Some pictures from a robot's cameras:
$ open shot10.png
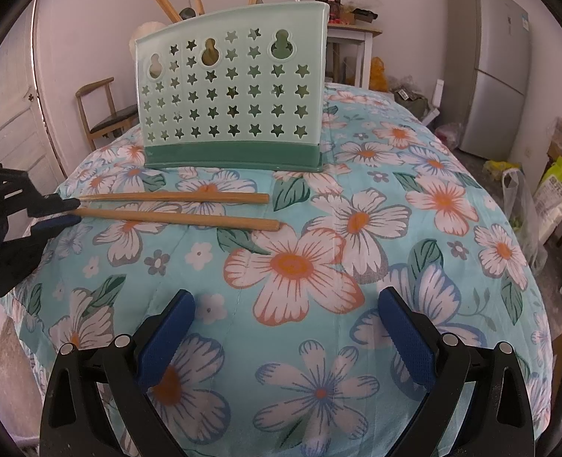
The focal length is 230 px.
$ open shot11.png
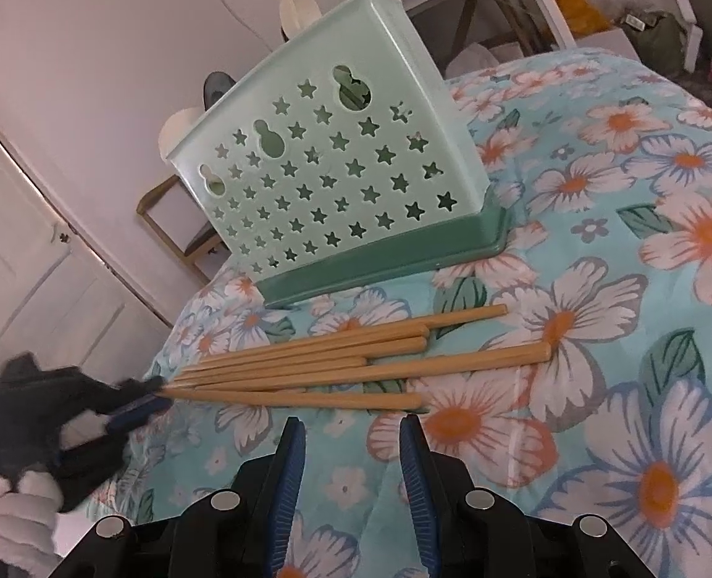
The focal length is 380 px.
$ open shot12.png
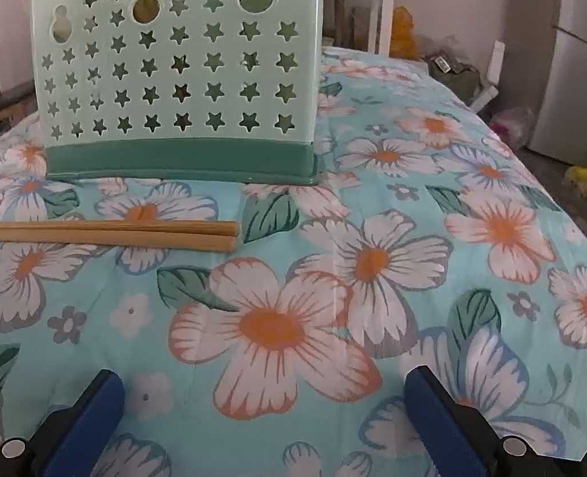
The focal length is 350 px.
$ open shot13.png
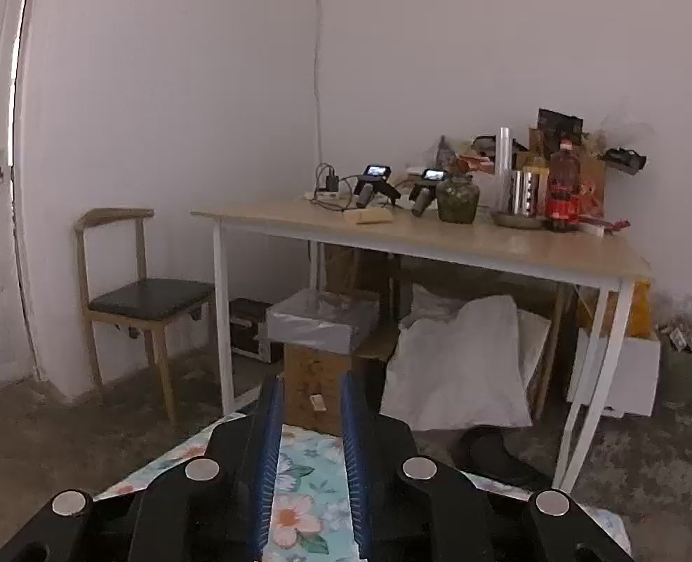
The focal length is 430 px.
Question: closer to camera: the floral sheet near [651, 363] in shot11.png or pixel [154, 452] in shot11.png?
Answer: the floral sheet near [651, 363] in shot11.png

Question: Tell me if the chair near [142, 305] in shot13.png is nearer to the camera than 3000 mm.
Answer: yep

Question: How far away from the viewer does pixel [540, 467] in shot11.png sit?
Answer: 96 mm

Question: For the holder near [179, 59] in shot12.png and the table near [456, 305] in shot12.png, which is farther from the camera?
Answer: the holder

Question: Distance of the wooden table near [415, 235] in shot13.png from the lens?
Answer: 936 mm

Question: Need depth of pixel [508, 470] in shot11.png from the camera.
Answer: 101 mm

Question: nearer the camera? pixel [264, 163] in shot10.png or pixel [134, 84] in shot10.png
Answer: pixel [264, 163] in shot10.png

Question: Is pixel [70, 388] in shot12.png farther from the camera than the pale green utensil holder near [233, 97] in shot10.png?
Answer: nope

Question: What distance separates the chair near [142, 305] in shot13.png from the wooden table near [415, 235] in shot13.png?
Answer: 902 mm

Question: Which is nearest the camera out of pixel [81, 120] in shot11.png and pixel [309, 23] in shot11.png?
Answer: pixel [309, 23] in shot11.png

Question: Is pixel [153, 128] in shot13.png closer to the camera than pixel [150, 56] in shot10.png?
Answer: nope

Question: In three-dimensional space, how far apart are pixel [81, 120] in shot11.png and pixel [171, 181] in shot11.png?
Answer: 582 mm

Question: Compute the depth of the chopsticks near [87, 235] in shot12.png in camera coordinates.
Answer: 145 mm

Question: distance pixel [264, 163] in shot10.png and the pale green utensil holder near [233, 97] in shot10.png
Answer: 61 mm

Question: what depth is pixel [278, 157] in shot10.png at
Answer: 179 mm

